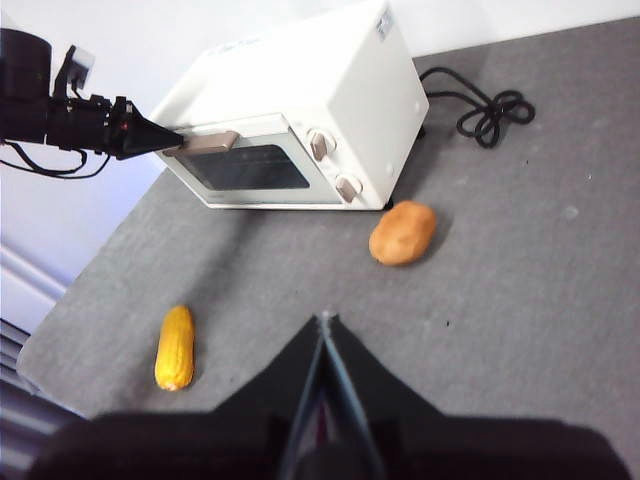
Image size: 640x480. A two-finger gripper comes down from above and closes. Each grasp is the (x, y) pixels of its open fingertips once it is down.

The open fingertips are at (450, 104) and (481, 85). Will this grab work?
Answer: Yes

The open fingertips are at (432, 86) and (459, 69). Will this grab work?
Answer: No

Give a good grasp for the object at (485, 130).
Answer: [[448, 104], [485, 86]]

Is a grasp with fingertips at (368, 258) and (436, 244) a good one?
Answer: Yes

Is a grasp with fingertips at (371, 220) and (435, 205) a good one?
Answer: No

